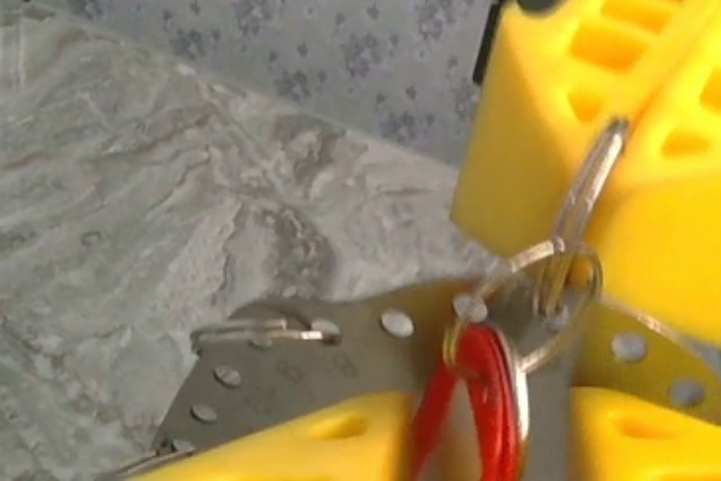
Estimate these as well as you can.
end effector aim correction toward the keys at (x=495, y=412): 0 cm right; 1 cm up.
